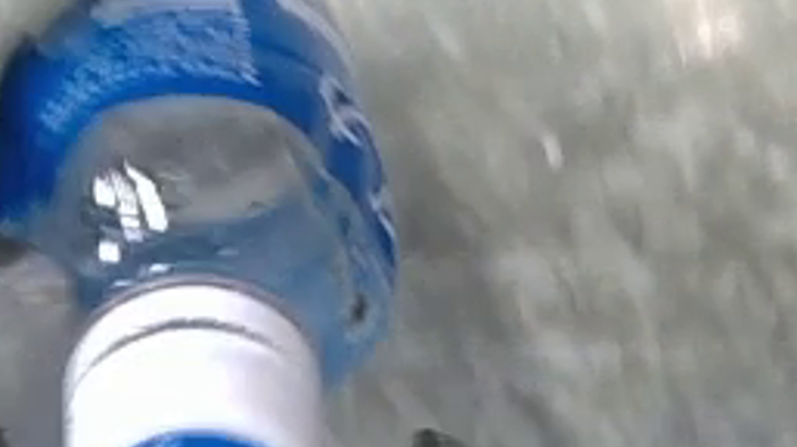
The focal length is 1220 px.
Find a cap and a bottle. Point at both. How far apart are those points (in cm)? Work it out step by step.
Cap: at (196, 386), depth ≈ 13.0 cm
Bottle: at (181, 159), depth ≈ 15.6 cm
Gap in the image plane ≈ 2.7 cm
Depth gap = 15.6 - 13.0 = 2.6 cm
Distance = sqrt(gap in the image plane^2 + depth gap^2) = sqrt(2.7^2 + 2.6^2) = 3.7 cm
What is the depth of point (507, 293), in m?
0.39
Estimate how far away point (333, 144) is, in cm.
16.8
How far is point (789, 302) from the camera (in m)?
0.36
